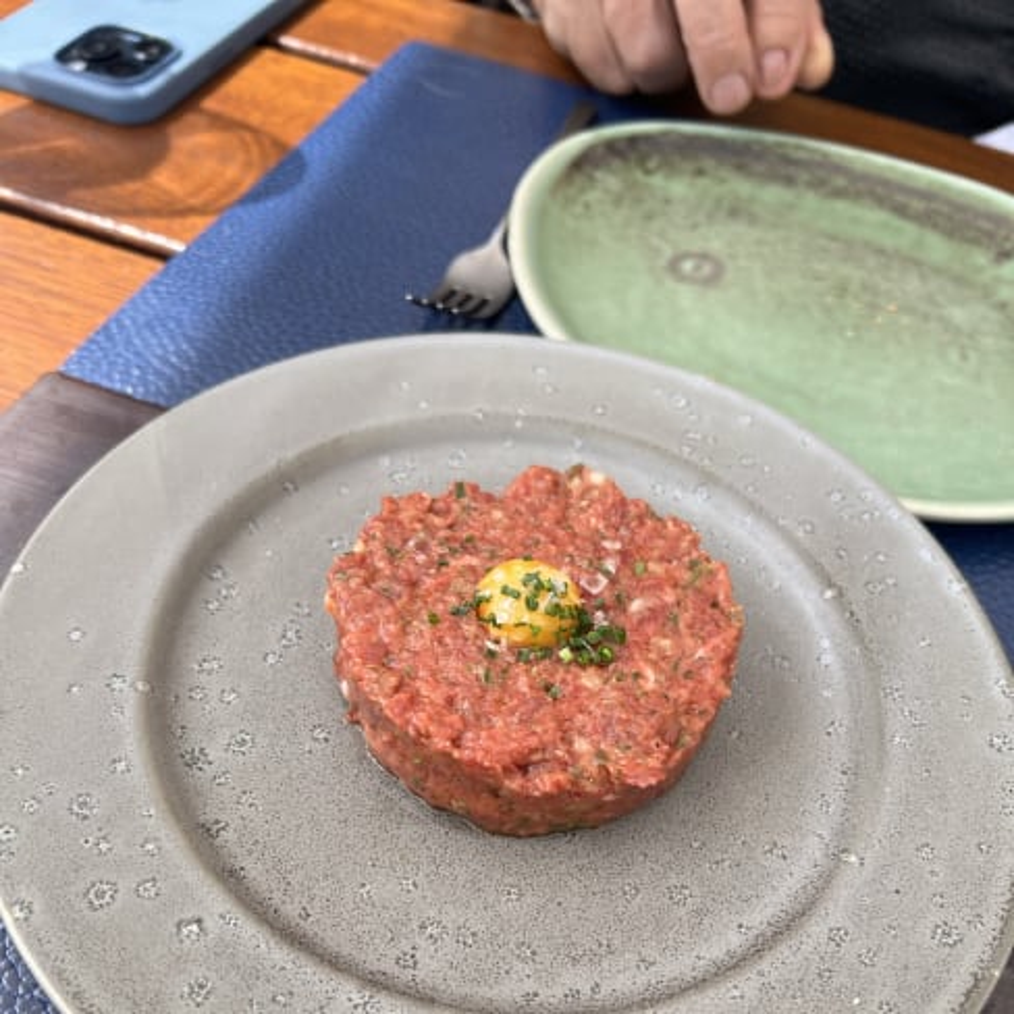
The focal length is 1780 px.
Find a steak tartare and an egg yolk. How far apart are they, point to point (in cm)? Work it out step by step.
Steak tartare: at (535, 649), depth ≈ 45.7 cm
Egg yolk: at (528, 603), depth ≈ 45.6 cm
Offset in the image plane ≈ 1.2 cm
Depth offset = 45.7 − 45.6 = 0.1 cm
Total distance = √(offset in the image plane² + depth offset²) = √(1.2² + 0.1²) = 1.2 cm
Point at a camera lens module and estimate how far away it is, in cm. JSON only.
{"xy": [115, 52], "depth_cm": 64.9}
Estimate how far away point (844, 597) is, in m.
0.49
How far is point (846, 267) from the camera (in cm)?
63.4
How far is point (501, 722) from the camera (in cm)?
44.4
